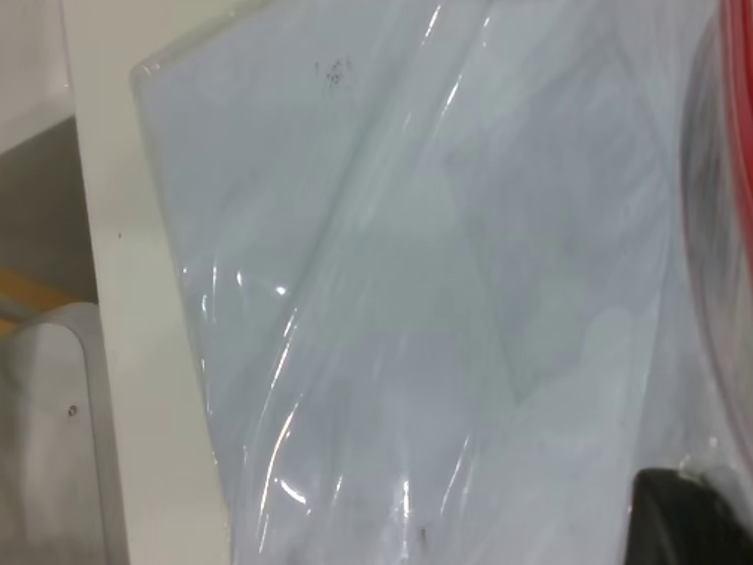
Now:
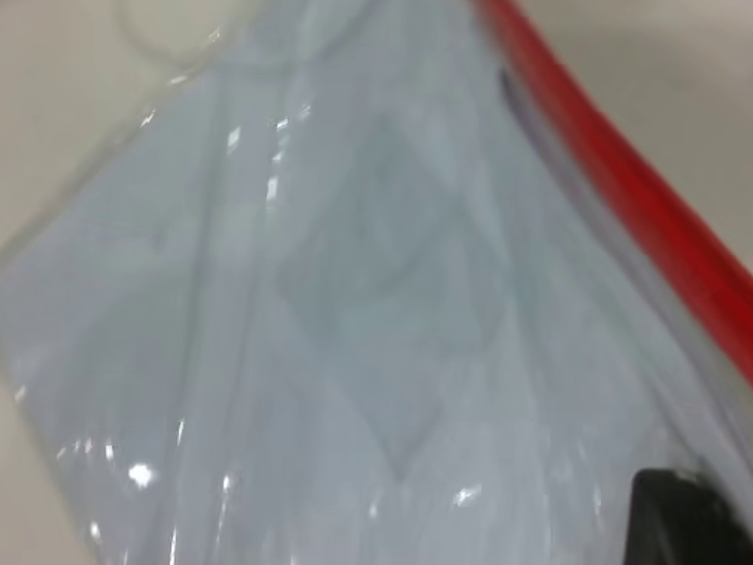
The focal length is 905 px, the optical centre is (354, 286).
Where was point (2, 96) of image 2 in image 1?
out of view
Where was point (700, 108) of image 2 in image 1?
out of view
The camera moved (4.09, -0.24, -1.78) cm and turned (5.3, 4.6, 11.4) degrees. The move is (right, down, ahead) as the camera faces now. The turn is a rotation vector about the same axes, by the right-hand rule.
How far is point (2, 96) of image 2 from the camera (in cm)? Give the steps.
In image 1: out of view, so can't triangulate
Estimated depth ≈ 40.5 cm
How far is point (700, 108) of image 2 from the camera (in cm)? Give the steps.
In image 1: out of view, so can't triangulate
Estimated depth ≈ 26.6 cm
